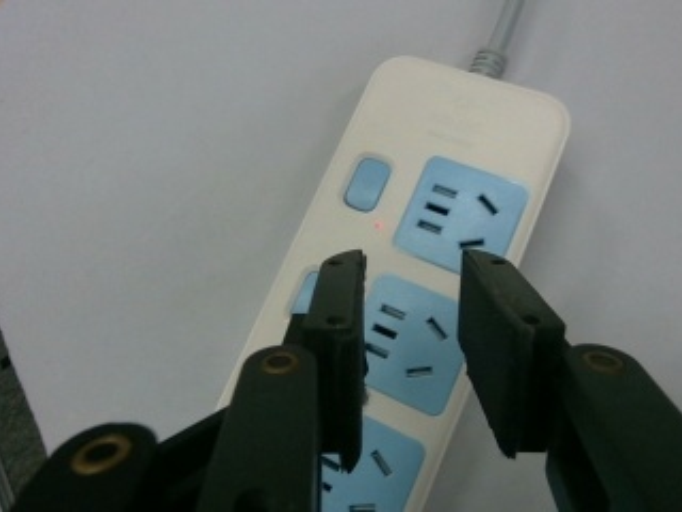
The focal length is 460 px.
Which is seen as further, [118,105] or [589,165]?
[118,105]

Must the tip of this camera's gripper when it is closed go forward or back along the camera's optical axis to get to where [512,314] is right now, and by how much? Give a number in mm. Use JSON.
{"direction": "back", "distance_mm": 37}

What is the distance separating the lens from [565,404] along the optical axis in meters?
0.065

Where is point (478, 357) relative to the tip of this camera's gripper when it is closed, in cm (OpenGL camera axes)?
(0.8, -1.3, 2.4)

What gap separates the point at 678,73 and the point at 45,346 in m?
0.280

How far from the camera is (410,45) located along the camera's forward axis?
0.643 ft

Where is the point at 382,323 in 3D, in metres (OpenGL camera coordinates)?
(0.013, -0.021, -0.143)

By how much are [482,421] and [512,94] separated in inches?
4.38

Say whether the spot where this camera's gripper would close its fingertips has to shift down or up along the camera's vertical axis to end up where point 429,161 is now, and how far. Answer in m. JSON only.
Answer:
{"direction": "up", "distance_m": 0.038}

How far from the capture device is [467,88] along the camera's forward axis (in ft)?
0.505

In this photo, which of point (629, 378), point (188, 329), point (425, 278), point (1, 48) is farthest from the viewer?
point (1, 48)

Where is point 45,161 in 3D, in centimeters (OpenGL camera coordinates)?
(-14.0, 4.5, -22.8)

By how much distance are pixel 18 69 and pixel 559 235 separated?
272 mm

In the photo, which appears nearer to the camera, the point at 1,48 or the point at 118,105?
the point at 118,105

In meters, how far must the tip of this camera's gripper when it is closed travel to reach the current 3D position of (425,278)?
0.032

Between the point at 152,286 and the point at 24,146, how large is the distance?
10.5 cm

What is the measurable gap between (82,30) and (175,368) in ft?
0.590

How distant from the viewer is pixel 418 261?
14.4 cm

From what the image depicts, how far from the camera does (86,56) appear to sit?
9.34 inches

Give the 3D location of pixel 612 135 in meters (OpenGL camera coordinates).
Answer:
(0.103, 0.046, -0.167)

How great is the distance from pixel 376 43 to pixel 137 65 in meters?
0.117

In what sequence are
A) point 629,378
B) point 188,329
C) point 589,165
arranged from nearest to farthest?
point 629,378
point 589,165
point 188,329

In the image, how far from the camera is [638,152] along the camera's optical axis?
16.4 centimetres

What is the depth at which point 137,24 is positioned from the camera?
0.768 feet

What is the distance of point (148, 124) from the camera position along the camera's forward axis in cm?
21.9

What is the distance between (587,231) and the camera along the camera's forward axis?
0.531 feet

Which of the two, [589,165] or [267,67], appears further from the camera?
[267,67]
